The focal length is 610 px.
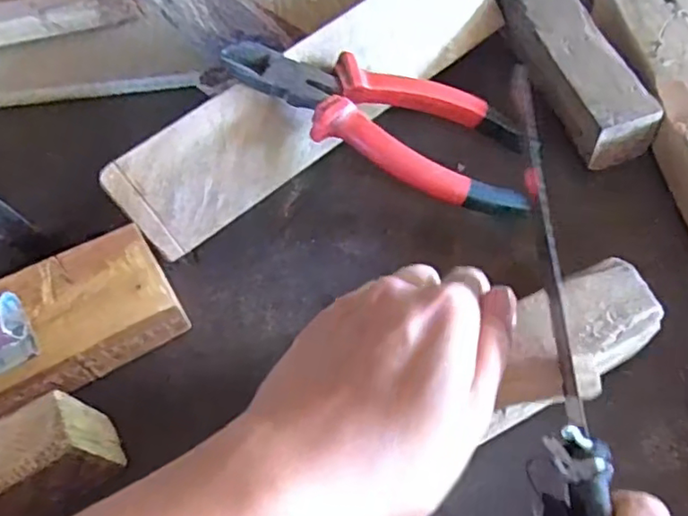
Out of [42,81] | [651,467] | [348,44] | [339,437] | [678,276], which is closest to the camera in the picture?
[339,437]

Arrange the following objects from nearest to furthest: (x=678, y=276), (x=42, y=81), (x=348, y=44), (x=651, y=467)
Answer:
(x=651, y=467), (x=678, y=276), (x=348, y=44), (x=42, y=81)

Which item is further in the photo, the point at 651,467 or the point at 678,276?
the point at 678,276

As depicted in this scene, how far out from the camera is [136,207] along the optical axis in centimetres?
32.0

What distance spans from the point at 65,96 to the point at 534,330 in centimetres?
34.3

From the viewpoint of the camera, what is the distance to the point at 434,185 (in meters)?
0.330

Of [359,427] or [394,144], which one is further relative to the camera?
[394,144]

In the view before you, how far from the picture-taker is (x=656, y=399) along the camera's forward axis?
294 mm

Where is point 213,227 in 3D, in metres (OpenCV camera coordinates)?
(-0.070, -0.017, 0.335)

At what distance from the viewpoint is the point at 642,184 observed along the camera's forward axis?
1.153ft

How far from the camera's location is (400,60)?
0.373m

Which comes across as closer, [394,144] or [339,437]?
[339,437]

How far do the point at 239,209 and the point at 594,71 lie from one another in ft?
0.719

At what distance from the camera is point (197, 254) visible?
355 millimetres

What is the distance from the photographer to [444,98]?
35.0cm

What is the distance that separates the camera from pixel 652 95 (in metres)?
0.336

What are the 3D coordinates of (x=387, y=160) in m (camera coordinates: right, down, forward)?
(0.024, -0.053, 0.329)

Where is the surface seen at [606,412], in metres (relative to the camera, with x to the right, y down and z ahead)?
(0.130, 0.076, 0.293)

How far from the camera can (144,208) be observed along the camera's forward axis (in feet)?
1.054

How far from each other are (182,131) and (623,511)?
26.6 cm

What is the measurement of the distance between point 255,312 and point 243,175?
76 millimetres

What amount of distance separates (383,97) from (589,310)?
16.5cm

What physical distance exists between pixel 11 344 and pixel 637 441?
29.3cm
